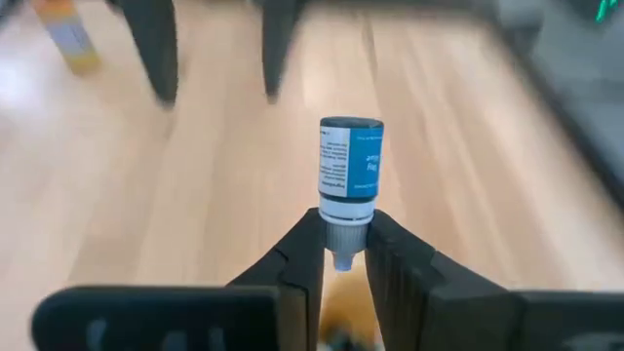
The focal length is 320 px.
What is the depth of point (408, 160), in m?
0.35
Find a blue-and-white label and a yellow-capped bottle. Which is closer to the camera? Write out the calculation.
Blue-and-white label: pixel (349, 145), depth: about 9.3 cm
Yellow-capped bottle: pixel (72, 32), depth: about 33.6 cm
Comparison: 9.3 < 33.6
Answer: blue-and-white label
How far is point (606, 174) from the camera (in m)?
0.36
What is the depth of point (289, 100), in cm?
37.9
